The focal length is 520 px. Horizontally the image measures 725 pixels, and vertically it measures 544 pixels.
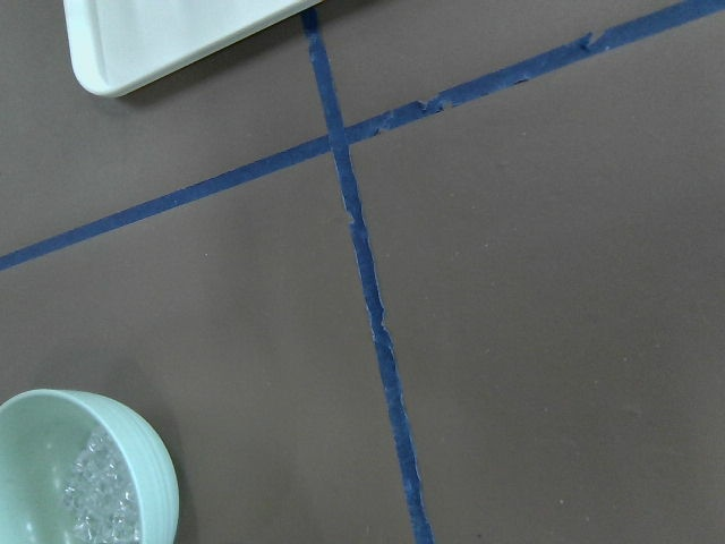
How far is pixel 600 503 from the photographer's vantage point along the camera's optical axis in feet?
0.771

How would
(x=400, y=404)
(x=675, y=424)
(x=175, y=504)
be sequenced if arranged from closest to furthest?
1. (x=675, y=424)
2. (x=400, y=404)
3. (x=175, y=504)

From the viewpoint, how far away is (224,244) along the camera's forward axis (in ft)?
1.032

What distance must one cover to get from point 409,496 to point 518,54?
22.7cm

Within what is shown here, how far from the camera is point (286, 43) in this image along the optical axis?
304 mm

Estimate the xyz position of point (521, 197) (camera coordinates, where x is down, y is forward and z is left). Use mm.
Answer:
(-35, 253, -76)

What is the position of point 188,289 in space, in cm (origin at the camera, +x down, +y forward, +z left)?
(1.2, 32.3, 10.8)

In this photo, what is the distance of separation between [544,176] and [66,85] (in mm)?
330

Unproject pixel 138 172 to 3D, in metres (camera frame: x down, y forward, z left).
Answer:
(-0.063, 0.341, 0.146)

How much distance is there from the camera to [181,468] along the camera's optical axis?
319mm

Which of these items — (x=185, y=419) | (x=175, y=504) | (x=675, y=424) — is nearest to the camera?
(x=675, y=424)

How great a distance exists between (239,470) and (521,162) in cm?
23.0

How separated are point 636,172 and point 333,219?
15.0 centimetres

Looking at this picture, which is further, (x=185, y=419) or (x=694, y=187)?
(x=185, y=419)

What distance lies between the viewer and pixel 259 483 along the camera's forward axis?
0.299 m

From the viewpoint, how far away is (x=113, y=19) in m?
0.352

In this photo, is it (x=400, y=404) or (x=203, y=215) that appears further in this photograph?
(x=203, y=215)

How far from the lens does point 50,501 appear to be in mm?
332

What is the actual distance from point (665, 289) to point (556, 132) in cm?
8.7

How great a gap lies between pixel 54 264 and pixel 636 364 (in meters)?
0.365

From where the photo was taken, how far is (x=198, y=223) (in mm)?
322

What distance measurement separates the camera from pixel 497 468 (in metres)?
0.252
